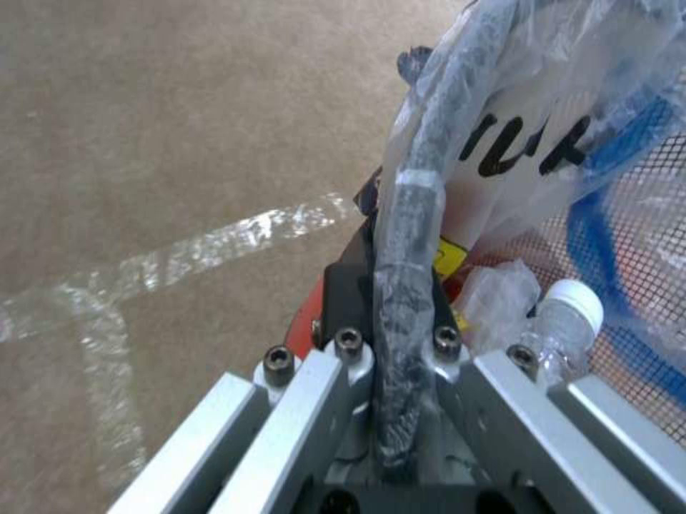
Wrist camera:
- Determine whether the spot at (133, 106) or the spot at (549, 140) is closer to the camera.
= spot at (549, 140)
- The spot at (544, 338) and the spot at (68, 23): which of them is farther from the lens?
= spot at (68, 23)
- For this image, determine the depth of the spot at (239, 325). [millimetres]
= 451
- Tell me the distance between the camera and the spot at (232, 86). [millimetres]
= 611
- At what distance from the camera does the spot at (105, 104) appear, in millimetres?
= 521
